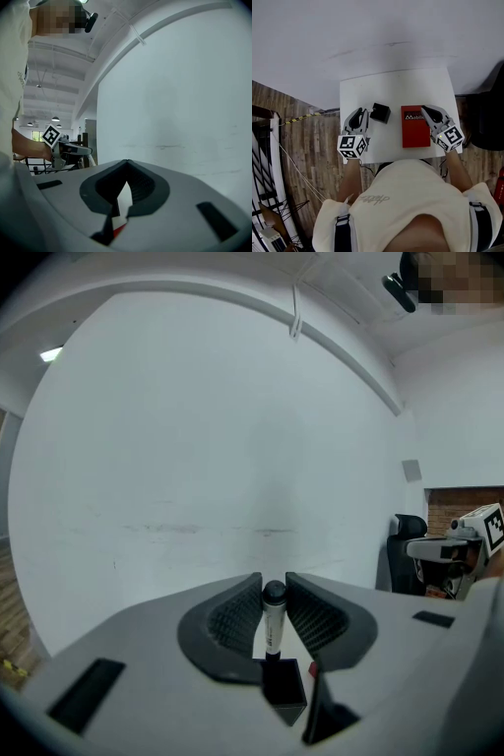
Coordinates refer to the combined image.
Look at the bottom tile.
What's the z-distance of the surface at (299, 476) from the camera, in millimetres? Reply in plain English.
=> 501 millimeters, roughly.
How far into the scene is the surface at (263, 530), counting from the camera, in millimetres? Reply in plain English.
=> About 461 millimeters.
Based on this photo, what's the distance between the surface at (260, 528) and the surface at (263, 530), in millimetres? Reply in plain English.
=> Looks like 11 millimeters.
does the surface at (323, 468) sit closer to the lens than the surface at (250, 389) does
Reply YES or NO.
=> NO
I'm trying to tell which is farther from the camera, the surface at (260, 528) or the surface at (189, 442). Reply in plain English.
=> The surface at (260, 528) is deeper.
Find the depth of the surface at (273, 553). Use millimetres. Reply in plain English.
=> Estimated at 474 millimeters.
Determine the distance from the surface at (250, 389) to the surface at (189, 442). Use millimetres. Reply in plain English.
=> Around 274 millimeters, point to point.
